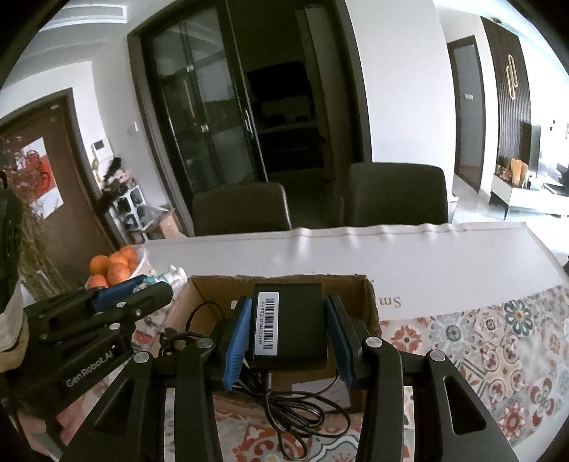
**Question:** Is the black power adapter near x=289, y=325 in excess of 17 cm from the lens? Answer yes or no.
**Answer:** No

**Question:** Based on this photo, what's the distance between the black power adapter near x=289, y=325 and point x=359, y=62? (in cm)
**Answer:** 133.7 cm

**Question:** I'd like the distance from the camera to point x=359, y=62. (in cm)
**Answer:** 84.4 cm

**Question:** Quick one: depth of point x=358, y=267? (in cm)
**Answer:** 44.9 cm

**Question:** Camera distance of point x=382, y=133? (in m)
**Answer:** 1.079 m

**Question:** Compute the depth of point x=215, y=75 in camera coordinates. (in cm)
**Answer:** 109.0 cm

